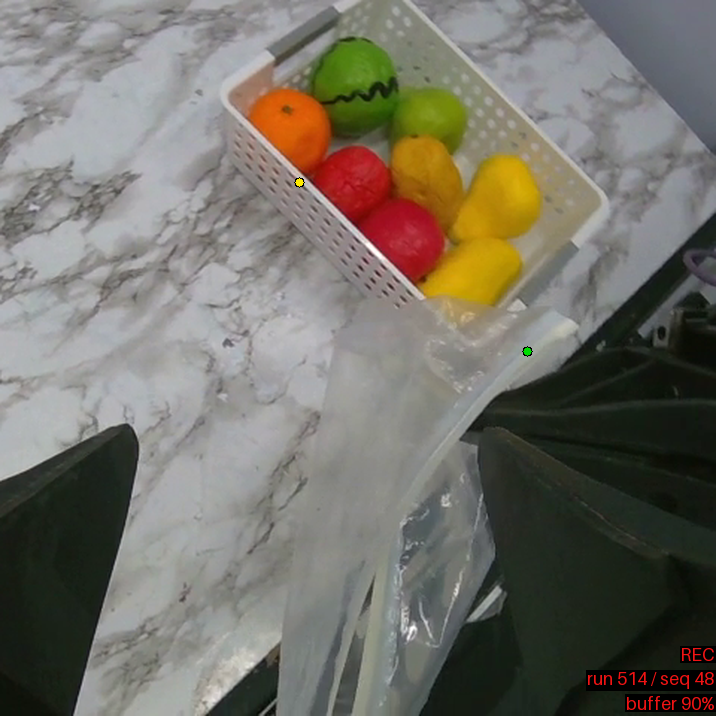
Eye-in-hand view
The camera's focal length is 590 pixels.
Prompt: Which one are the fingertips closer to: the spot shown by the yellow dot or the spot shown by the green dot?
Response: the spot shown by the green dot

